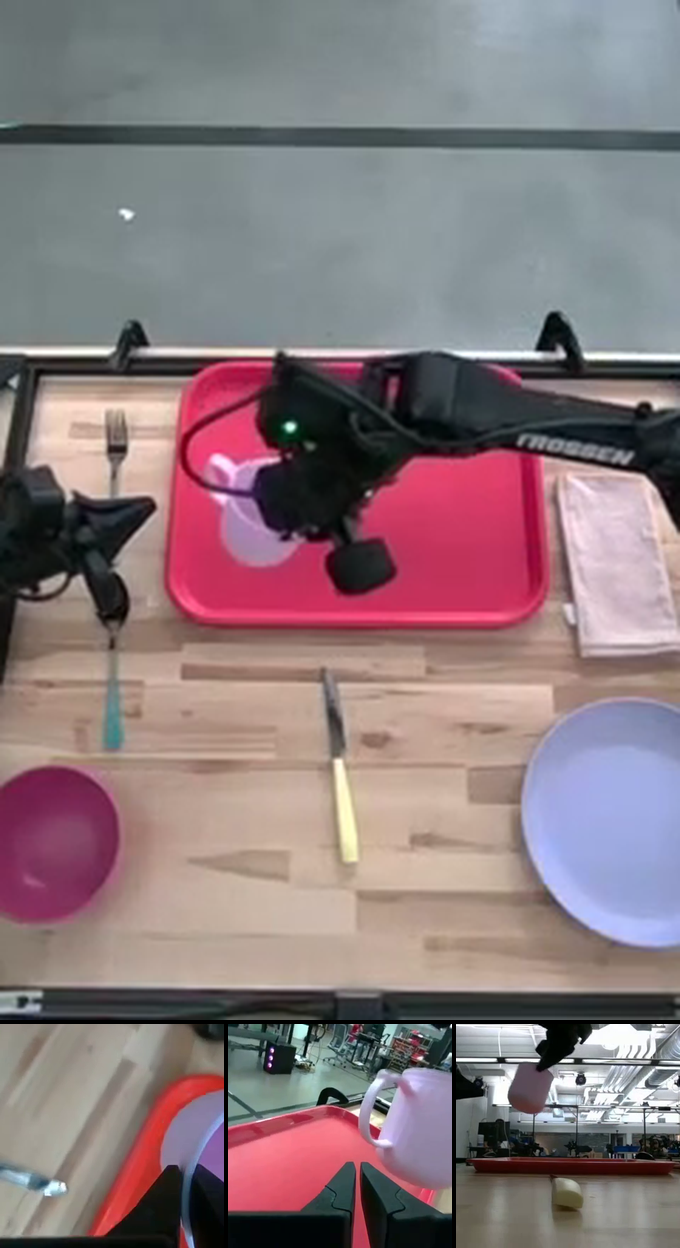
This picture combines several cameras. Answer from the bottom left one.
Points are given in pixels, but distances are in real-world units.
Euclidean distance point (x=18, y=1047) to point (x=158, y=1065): 6.5 inches.
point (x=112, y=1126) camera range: 13.0 inches.
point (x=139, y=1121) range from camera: 12.9 inches.
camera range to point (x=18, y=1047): 13.8 inches.
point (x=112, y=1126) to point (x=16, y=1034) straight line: 6.3 inches.
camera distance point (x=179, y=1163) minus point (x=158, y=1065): -9.4 inches.
